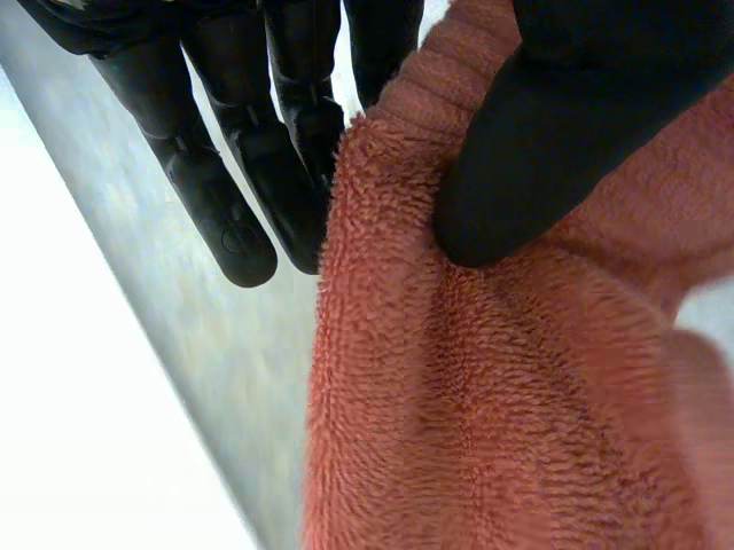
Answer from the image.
distant one of the point at x=129, y=154, the point at x=294, y=334: The point at x=129, y=154.
depth at the point at x=178, y=213: 24.8 in.
range the point at x=166, y=291 to the point at x=0, y=358: 7.6 in.
3D distance between the point at x=12, y=251 and the point at x=60, y=411: 9.7 in.
dist the point at x=178, y=213 to the point at x=129, y=154: 6.3 in.
camera proximity the point at x=60, y=411 vs the point at x=166, y=291: The point at x=60, y=411.
